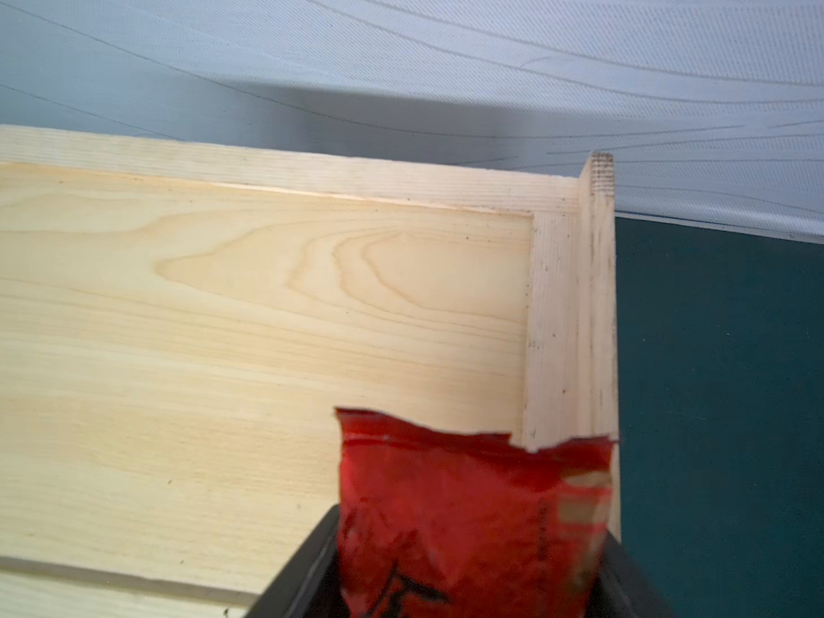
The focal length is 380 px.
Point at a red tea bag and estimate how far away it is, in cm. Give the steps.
Pixel: (470, 541)
Opposite edges: (338, 534), (604, 534)
Size in the image = 604 − 338 = 266 px
Real size ≈ 4.8 cm
Depth = focal length × real size ÷ size in the image = 380 × 4.8 ÷ 266 = 6.9 cm
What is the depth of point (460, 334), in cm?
15.1
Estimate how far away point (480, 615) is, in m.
0.067
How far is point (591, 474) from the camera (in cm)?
6.6
